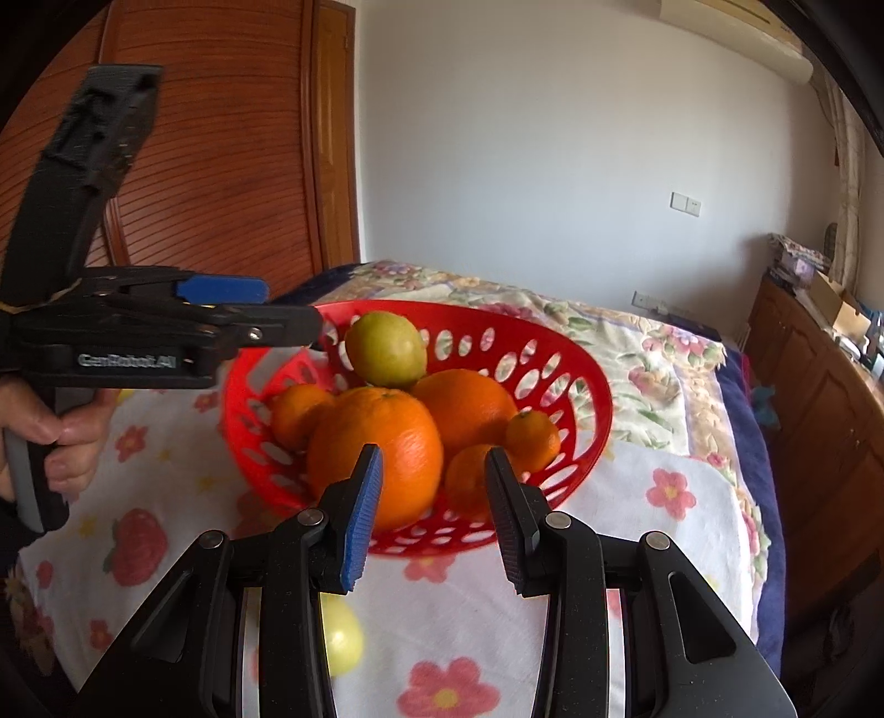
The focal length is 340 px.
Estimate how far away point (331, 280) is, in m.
1.165
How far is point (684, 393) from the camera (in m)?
0.734
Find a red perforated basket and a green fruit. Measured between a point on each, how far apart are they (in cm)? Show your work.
Red perforated basket: pixel (538, 365), depth ≈ 26.2 cm
Green fruit: pixel (385, 347), depth ≈ 25.2 cm
Gap across the image ≈ 12.0 cm
Depth gap = 26.2 - 25.2 = 1.0 cm
Total distance = sqrt(gap across the image^2 + depth gap^2) = sqrt(12.0^2 + 1.0^2) = 12.0 cm
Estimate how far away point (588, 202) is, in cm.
150.5
